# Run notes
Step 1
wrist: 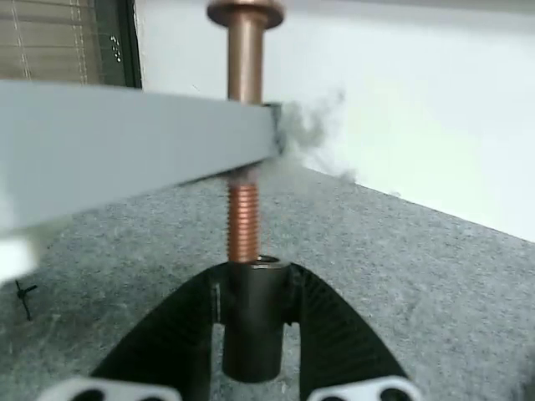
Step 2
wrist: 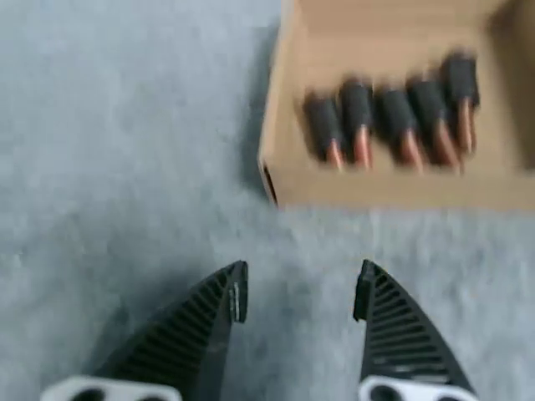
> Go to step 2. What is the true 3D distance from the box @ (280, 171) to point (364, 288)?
The distance separating the box @ (280, 171) and point (364, 288) is roughly 7.4cm.
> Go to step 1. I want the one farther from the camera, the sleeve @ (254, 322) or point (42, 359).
Between the sleeve @ (254, 322) and point (42, 359), the one lying at greater depth is point (42, 359).
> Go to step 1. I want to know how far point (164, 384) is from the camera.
By my estimate, point (164, 384) is 7.6cm from the camera.
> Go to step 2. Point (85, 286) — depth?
From the lens, point (85, 286) is about 18.9cm away.
